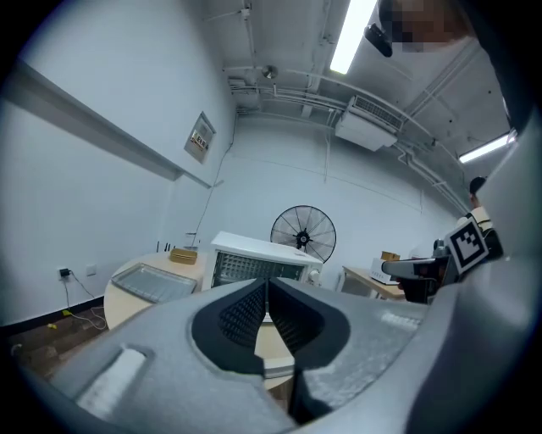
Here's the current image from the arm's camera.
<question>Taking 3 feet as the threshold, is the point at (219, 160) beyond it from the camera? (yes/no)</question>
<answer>Yes</answer>
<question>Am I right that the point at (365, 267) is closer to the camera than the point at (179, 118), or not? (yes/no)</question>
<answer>No</answer>
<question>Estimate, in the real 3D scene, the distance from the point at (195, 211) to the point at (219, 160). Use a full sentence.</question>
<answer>The point at (219, 160) lies at a distance from the point at (195, 211) of about 3.1 feet.</answer>
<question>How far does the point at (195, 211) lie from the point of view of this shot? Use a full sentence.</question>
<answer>The distance between the camera and the point at (195, 211) comes out to 5.9 feet.</answer>
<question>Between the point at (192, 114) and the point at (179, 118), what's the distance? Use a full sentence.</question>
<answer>The point at (192, 114) and the point at (179, 118) are 0.7 feet apart.</answer>
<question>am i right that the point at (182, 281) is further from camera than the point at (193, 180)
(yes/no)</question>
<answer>No</answer>
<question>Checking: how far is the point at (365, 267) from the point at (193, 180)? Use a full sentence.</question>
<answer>Between the point at (365, 267) and the point at (193, 180), the distance is 10.2 feet.</answer>
